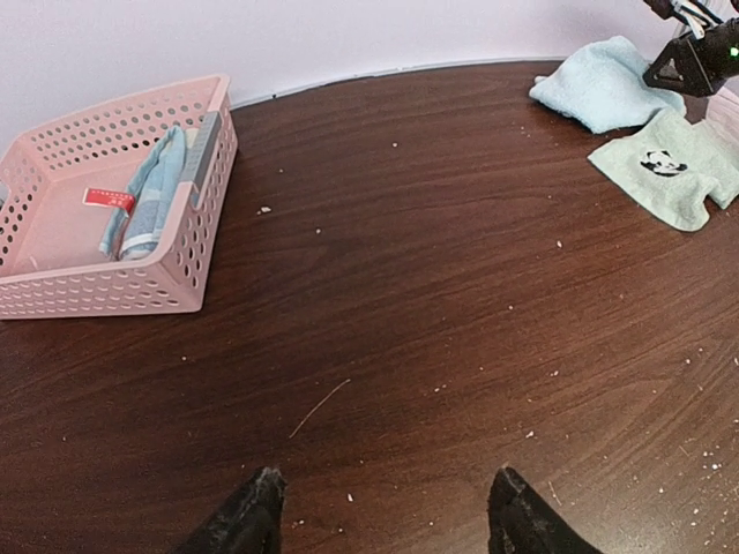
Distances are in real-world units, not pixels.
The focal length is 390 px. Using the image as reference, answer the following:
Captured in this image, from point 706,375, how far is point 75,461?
0.508m

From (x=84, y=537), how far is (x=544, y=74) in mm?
686

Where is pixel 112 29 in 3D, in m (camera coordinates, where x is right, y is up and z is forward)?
(-0.288, 0.280, 0.286)

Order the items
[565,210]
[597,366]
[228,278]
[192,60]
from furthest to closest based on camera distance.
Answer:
[192,60] > [565,210] > [228,278] > [597,366]

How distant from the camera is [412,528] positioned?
20.4 centimetres

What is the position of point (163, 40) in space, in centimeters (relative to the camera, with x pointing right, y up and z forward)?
(-23.9, 27.5, 32.5)

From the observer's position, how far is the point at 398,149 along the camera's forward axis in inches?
13.96

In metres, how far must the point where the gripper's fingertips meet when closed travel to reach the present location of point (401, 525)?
0.144

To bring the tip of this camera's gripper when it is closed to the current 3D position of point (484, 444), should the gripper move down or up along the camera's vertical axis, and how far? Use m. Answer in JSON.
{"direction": "down", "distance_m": 0.046}

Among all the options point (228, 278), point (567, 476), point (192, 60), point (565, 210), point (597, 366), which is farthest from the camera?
point (192, 60)

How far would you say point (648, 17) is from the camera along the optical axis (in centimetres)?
44.7

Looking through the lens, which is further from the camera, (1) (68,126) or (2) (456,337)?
(1) (68,126)

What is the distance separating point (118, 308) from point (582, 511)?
1.199 ft

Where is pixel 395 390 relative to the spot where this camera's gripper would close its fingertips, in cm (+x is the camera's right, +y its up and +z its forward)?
(0.9, -1.3, 15.3)

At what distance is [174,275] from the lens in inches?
8.92

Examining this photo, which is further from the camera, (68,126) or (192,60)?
(192,60)

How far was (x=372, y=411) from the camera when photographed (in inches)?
9.46

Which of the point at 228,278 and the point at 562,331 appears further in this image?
the point at 228,278

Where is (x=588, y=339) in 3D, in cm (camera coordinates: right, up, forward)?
(15.6, -3.8, 26.0)

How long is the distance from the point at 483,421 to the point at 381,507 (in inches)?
3.31

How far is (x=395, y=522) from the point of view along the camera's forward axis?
0.676 feet

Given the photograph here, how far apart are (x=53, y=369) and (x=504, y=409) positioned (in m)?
0.363

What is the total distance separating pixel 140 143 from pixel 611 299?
1.563 ft

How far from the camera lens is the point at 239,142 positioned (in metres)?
0.369

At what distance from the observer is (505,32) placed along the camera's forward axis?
445mm

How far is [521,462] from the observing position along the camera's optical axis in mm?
221

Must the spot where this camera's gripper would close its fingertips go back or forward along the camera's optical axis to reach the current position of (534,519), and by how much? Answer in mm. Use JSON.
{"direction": "back", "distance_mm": 28}
